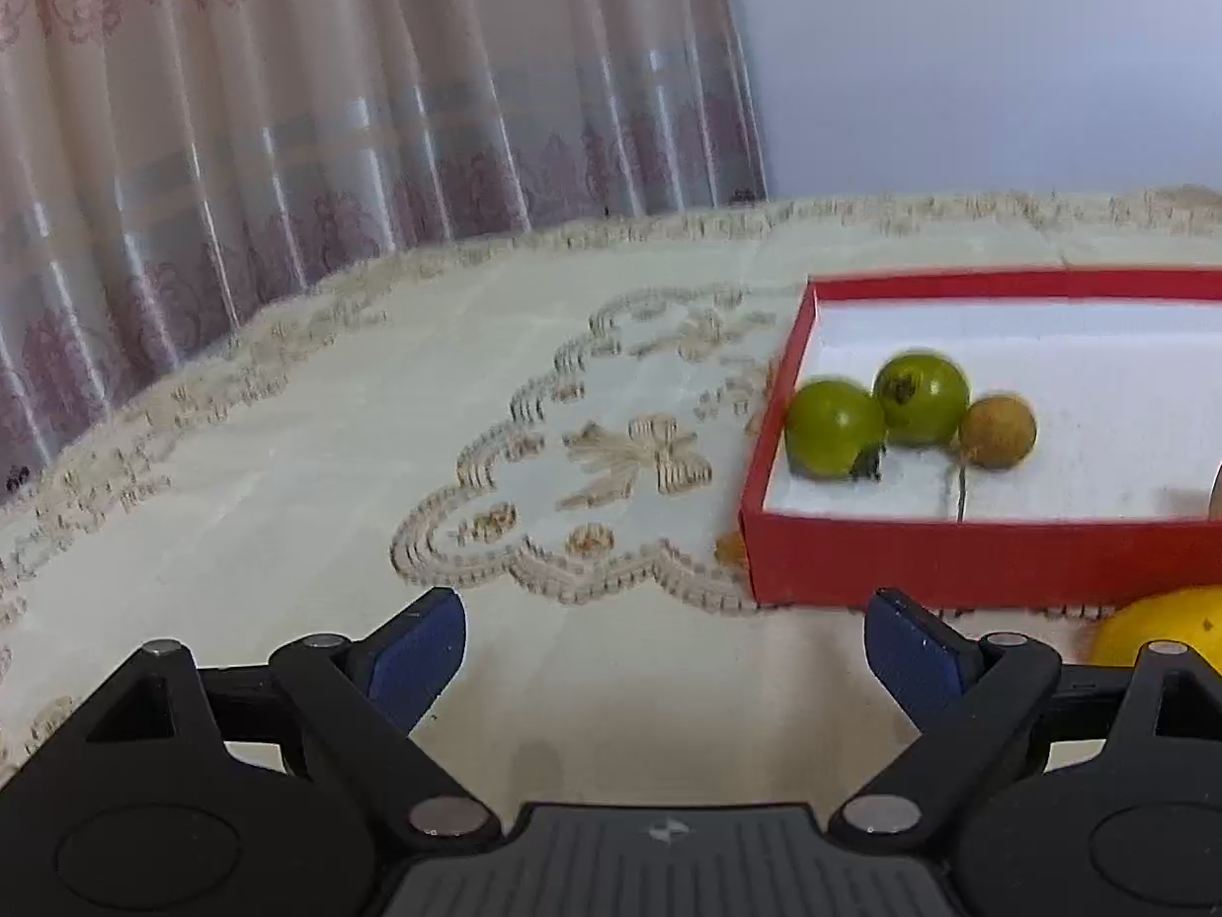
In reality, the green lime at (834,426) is 0.03m wide.
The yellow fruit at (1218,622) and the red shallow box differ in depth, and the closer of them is the yellow fruit.
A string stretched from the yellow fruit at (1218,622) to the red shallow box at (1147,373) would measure 0.18m.
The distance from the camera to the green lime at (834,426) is 0.24m.
